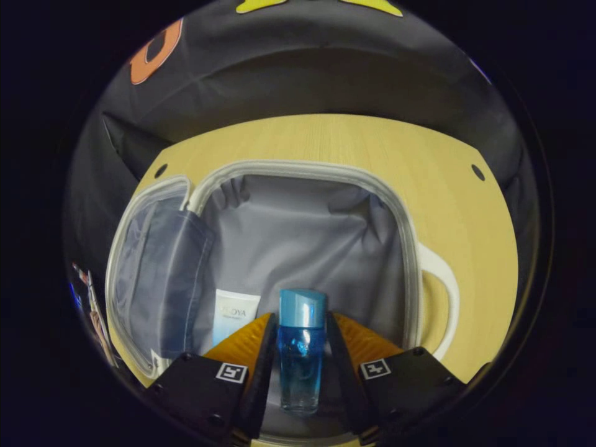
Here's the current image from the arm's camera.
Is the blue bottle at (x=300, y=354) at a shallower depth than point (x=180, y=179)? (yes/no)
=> Yes
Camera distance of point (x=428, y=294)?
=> About 17 centimetres
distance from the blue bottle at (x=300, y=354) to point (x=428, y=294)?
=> About 16 centimetres
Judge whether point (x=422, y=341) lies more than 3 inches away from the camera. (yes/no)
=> Yes
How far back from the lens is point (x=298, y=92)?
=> About 37 centimetres
